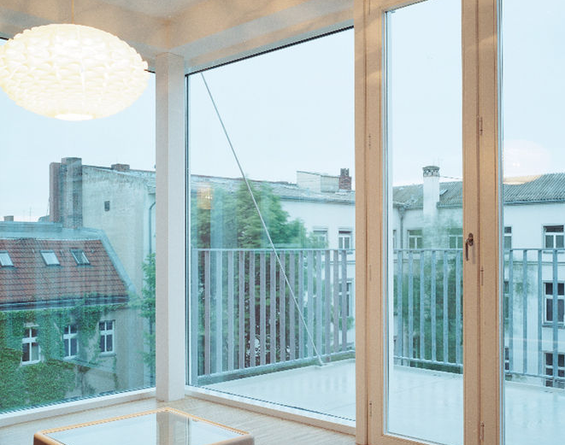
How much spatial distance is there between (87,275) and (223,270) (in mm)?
972

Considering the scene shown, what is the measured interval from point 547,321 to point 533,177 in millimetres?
666

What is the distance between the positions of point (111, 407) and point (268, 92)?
8.02 feet

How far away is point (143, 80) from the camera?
2.95m

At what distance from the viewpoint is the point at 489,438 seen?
11.1ft

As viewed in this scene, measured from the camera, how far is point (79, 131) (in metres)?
4.90

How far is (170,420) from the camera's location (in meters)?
2.99

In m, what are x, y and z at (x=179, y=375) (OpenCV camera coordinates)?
(-0.77, 1.13, 5.27)

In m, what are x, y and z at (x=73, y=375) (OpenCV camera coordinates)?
(-1.42, 1.04, 4.87)

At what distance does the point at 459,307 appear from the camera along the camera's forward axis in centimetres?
358

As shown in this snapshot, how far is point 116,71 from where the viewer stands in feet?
9.08

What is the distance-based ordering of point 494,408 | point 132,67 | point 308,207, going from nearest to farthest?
point 132,67
point 494,408
point 308,207

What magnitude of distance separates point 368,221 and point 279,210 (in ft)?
3.83

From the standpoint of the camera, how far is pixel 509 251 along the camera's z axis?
3360mm

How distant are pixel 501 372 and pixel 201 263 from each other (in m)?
2.59

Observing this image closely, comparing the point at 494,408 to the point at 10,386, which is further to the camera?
the point at 10,386

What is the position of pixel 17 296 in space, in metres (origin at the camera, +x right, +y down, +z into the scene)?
(-1.70, 0.47, 4.56)

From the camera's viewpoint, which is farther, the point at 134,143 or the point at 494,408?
the point at 134,143

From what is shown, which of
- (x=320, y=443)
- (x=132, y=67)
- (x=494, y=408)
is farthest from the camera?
(x=320, y=443)

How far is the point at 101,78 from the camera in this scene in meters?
2.73

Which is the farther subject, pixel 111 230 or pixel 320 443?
pixel 111 230

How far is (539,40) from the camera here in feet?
10.6

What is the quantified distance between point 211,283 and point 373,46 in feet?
7.38
